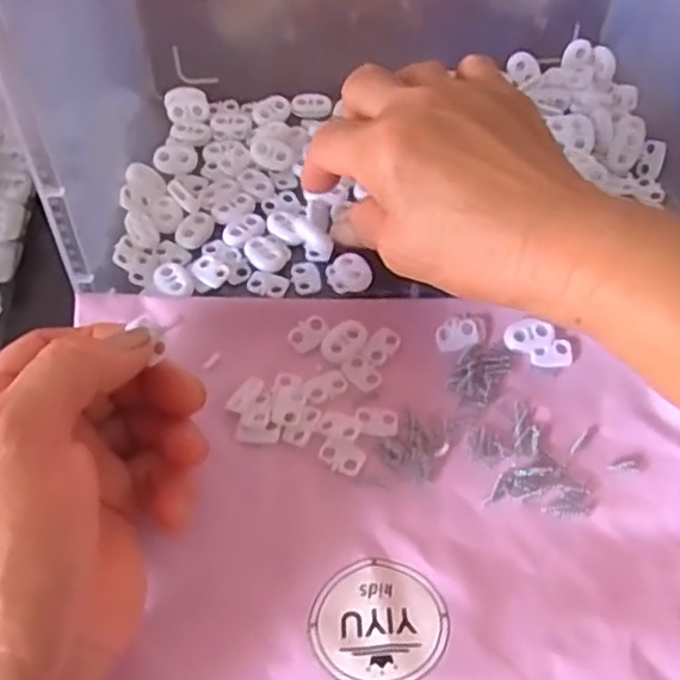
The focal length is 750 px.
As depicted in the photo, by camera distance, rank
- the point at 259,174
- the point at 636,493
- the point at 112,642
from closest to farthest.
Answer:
1. the point at 112,642
2. the point at 636,493
3. the point at 259,174

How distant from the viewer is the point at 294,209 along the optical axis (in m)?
0.37

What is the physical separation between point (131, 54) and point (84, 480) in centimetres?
25.3

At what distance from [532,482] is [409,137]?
142 millimetres

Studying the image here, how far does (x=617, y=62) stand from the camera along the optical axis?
1.317ft

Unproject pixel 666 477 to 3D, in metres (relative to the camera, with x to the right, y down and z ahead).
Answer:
(0.129, 0.055, 0.297)

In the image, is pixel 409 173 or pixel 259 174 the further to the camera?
pixel 259 174

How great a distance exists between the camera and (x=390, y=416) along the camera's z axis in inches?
12.37

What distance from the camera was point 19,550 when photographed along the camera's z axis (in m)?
0.20

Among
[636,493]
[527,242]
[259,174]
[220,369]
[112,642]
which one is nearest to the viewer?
[112,642]

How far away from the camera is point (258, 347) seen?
33.1 centimetres

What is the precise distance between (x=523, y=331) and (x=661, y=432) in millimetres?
70

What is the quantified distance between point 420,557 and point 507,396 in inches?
3.20

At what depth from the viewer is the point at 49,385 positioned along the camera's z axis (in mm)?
230

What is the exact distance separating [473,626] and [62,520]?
140mm

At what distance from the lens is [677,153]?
362 mm

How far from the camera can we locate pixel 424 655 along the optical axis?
25.2cm

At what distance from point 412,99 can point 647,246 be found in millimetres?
104

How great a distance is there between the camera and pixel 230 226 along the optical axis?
361 millimetres

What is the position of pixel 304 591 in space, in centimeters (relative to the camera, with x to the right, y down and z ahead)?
(-1.3, 9.1, 27.4)

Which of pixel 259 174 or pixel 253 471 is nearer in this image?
pixel 253 471

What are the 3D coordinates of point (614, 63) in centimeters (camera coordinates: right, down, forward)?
(14.8, -14.9, 40.5)

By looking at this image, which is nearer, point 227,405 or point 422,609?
point 422,609
